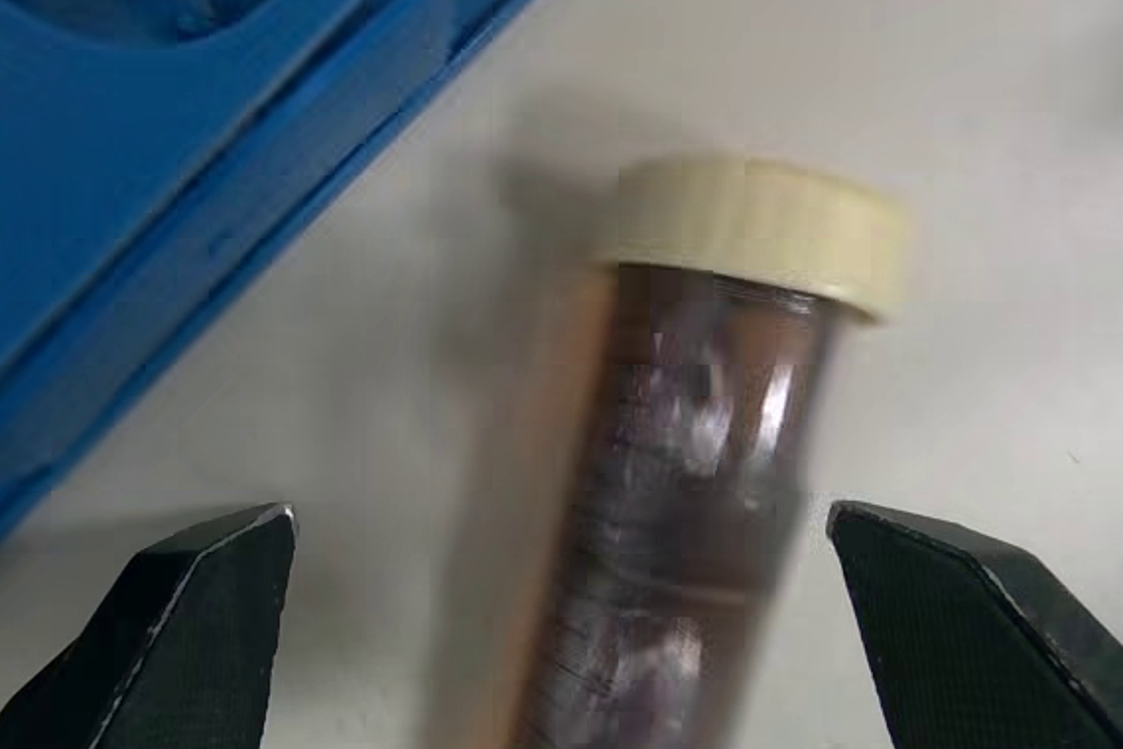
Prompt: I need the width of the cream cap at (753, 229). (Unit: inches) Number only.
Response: 0.5

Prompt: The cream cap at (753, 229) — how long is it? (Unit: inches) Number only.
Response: 1.4

